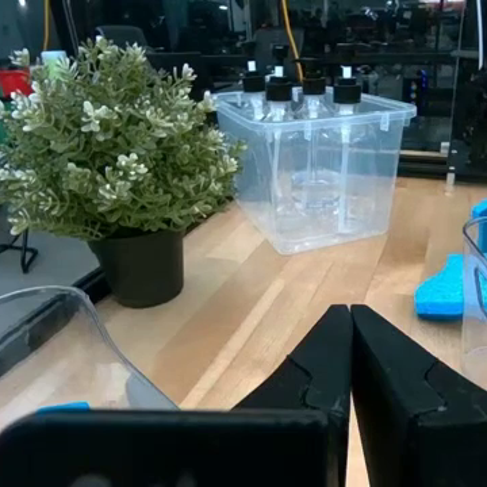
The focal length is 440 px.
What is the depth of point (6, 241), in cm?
259.8
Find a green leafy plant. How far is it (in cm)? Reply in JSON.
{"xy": [114, 167], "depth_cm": 30.1}
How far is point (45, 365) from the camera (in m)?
0.334
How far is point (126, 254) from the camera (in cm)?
36.2
